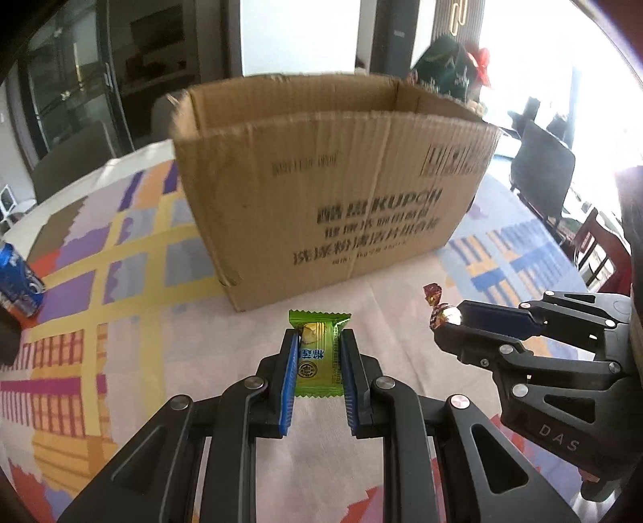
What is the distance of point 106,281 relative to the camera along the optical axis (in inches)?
8.15

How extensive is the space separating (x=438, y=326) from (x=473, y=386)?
95mm

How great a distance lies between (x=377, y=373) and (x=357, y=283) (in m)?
0.134

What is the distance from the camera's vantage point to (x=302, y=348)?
11.6cm

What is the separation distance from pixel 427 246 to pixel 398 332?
3.71 inches

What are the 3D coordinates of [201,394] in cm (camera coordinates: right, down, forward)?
(-8.8, 9.0, 15.5)

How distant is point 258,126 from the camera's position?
0.085 metres

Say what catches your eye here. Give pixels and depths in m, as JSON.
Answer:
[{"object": "candy", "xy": [440, 309], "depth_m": 0.138}, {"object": "green-wrapped snack", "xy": [320, 350], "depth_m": 0.115}, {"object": "open cardboard box", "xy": [334, 193], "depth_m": 0.130}]

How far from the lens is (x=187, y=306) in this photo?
0.198m

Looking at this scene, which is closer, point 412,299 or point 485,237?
point 412,299

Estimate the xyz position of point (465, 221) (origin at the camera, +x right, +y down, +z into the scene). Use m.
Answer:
(0.200, -0.071, 0.288)

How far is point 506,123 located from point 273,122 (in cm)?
385.3

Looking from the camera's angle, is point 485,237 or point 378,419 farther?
point 485,237

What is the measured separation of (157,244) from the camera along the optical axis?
0.241 meters

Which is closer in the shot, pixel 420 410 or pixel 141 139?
pixel 420 410

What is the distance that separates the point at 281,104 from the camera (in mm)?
195

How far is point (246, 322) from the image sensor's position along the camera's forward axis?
0.193m

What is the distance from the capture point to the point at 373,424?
0.217 ft
